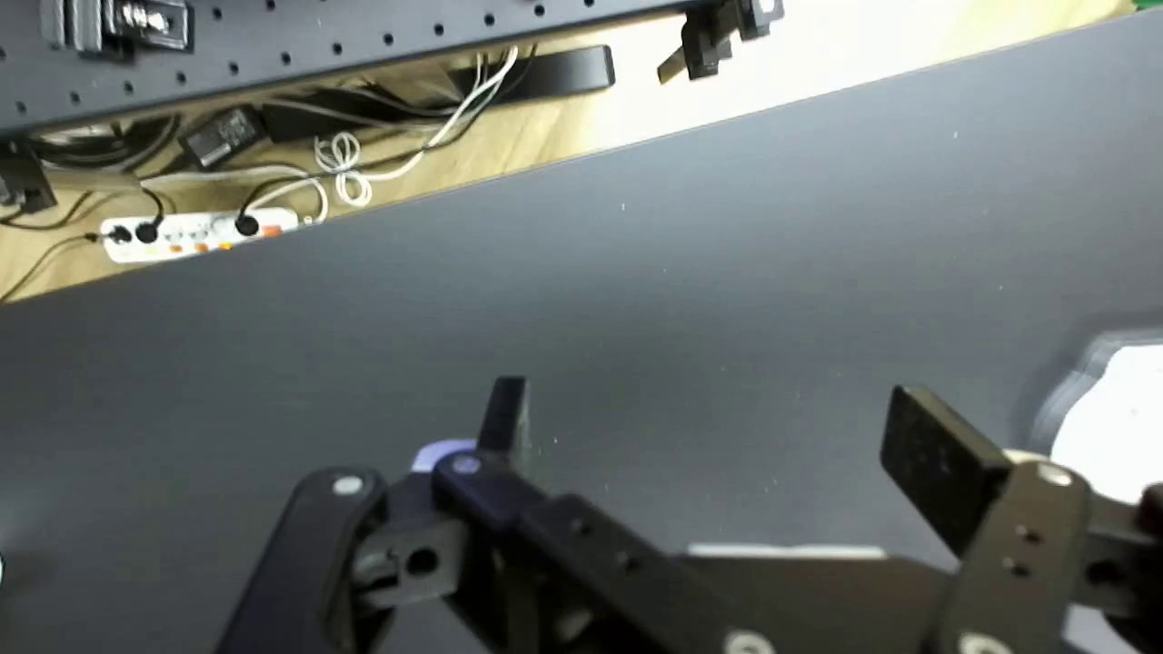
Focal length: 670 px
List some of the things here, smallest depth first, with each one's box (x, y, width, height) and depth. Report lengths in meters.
1. black power adapter: [179, 106, 87, 65]; 1.194 m
2. white power strip: [100, 208, 199, 55]; 1.199 m
3. white coiled cable: [313, 132, 60, 75]; 1.247 m

